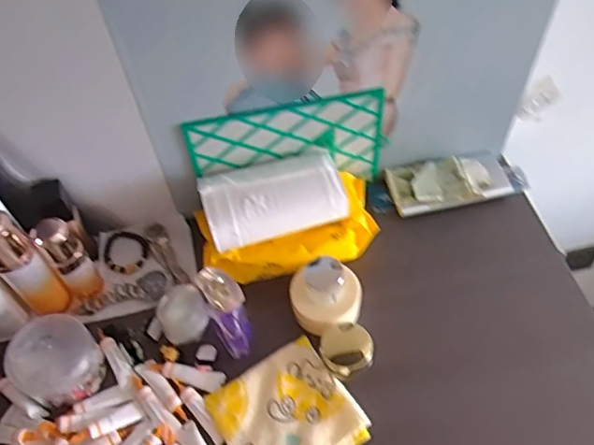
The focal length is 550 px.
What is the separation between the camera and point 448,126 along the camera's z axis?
0.69m

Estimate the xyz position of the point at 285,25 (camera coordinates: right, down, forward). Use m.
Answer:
(-0.011, -0.189, 0.531)

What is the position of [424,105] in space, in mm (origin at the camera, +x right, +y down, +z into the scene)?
(149, -137, 647)

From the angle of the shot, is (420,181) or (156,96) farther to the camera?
(420,181)

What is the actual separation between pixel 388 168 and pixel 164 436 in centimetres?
41.8

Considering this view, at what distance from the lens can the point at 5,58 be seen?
581 mm

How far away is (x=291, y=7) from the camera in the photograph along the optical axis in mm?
522

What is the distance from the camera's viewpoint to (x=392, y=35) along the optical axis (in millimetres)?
557

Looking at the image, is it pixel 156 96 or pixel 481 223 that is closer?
pixel 156 96

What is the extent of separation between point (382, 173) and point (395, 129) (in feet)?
0.26

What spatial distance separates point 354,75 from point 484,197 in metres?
0.24

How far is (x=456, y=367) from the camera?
2.068 feet

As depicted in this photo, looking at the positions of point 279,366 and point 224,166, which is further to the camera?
point 224,166

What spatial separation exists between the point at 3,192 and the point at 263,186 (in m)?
0.29

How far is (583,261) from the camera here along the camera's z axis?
1.15 meters

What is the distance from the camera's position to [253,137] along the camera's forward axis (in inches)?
24.73

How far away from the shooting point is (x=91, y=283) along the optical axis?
0.66 metres

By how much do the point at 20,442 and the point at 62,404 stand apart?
0.05m

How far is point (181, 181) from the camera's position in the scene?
0.66m

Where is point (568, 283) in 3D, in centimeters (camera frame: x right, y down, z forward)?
(31.7, 7.2, 64.7)

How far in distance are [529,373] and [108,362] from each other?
1.554ft
